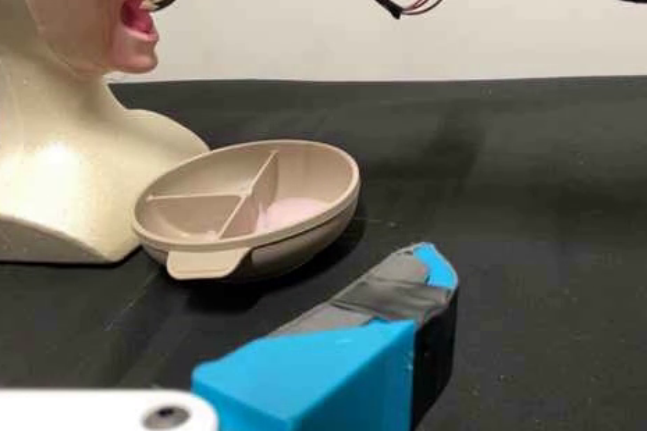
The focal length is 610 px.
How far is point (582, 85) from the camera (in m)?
0.664
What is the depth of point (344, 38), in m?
0.797
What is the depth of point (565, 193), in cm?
47.3
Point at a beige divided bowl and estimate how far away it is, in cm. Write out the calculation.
Location: (245, 210)
Edge pixels: (133, 223), (356, 199)
Apparent size = √((356 − 133)² + (223 − 199)²) = 224 px
Physical size ≈ 16.5 cm
Distance from the camera = focal length × physical size ÷ apparent size = 610 × 16.5 ÷ 224 = 44.9 cm
